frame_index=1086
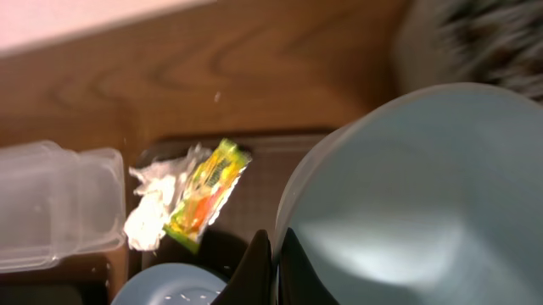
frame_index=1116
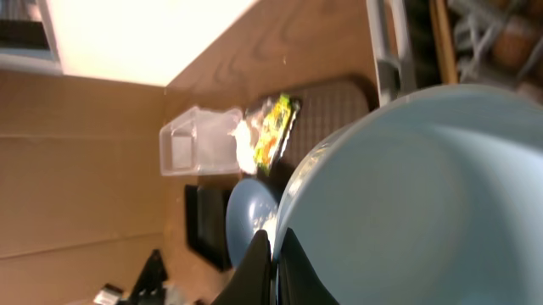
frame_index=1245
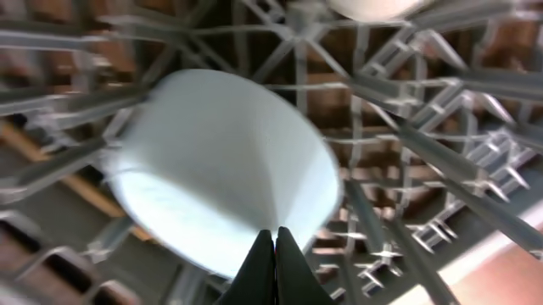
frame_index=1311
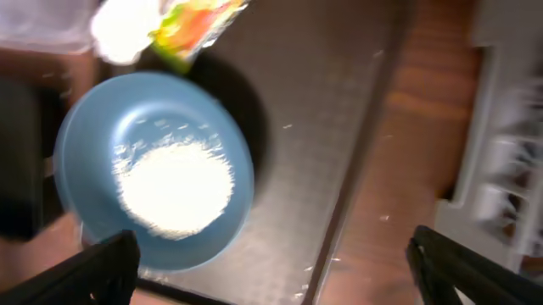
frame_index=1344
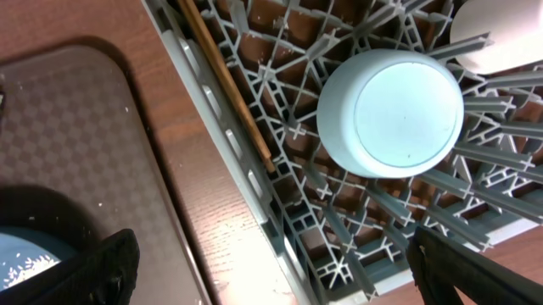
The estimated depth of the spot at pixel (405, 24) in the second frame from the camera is 23.4 centimetres.
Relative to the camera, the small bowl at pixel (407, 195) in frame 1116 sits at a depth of 13.2 centimetres.
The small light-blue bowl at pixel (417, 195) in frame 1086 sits 13.1 centimetres from the camera.
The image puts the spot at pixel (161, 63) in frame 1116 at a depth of 89.0 centimetres.
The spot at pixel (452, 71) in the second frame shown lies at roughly 23.5 centimetres from the camera.
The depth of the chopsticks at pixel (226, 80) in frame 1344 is 26.9 centimetres.
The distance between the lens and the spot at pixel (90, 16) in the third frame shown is 19.1 centimetres.
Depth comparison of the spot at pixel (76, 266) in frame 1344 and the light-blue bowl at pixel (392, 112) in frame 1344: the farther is the light-blue bowl at pixel (392, 112) in frame 1344.
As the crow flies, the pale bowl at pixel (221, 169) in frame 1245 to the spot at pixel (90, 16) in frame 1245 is 16.7 centimetres.
